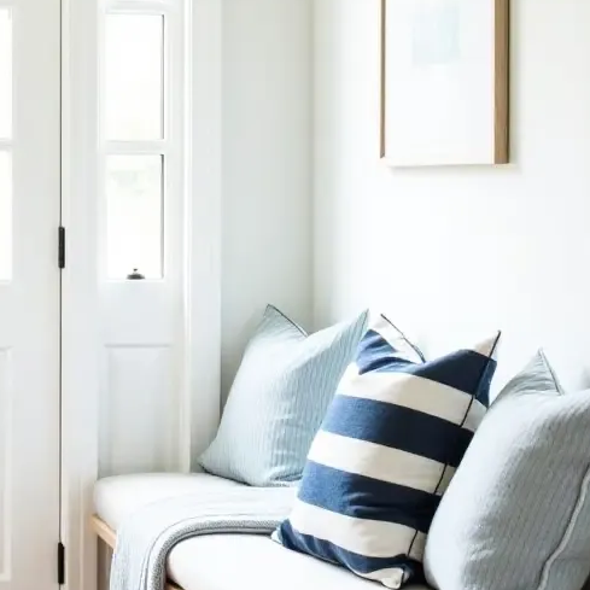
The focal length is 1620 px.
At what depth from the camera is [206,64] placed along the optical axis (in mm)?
3976

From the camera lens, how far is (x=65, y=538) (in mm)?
3959

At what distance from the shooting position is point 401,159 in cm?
352

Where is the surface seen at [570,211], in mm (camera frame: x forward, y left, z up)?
(2869, -480, 146)

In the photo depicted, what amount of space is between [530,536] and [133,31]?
187 cm

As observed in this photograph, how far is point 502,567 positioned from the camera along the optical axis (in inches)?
104

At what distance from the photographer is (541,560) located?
2.64 metres

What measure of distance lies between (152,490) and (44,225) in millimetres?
722

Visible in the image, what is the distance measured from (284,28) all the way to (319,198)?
440 millimetres

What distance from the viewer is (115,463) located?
4012 millimetres

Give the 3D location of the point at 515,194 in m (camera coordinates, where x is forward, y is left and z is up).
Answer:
(3.06, -0.41, 0.19)

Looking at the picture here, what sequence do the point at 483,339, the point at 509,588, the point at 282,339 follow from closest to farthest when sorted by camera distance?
the point at 509,588 → the point at 483,339 → the point at 282,339

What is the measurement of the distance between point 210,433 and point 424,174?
0.97 metres

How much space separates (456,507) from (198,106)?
159 cm

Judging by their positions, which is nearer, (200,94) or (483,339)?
(483,339)

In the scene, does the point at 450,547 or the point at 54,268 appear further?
the point at 54,268

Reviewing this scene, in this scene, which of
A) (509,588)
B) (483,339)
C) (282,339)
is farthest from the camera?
(282,339)

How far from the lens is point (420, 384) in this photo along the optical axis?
2.90 meters

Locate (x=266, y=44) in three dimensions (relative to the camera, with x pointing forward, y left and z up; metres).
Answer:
(4.06, 0.07, 0.63)

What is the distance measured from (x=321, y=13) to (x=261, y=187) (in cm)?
46

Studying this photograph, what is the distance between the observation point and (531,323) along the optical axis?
119 inches

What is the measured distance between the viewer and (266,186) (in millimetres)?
4088
